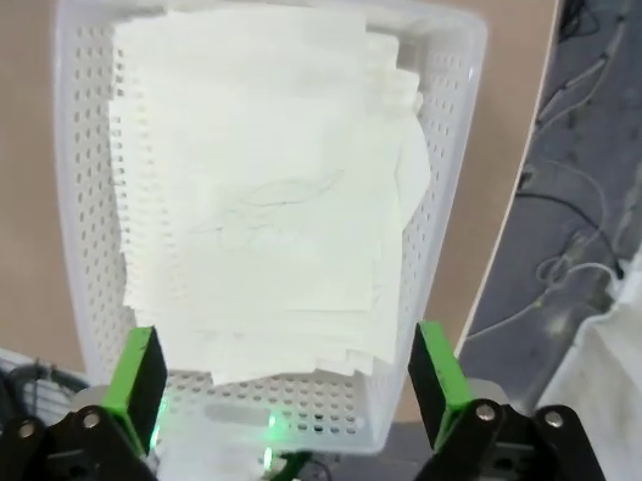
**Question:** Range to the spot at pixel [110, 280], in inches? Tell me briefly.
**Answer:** 11.2 in.

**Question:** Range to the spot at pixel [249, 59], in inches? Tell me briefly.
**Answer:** 9.5 in.

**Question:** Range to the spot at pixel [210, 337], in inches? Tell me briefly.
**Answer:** 12.8 in.

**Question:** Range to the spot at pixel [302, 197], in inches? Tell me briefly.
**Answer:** 10.9 in.

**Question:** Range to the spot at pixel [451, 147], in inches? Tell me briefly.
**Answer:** 8.4 in.

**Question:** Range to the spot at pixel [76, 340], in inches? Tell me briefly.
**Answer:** 13.9 in.

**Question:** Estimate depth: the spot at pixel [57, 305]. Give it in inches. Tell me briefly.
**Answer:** Close to 13.3 in.

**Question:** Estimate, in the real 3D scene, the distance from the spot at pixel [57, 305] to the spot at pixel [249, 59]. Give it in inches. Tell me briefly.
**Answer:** Approximately 10.5 in.

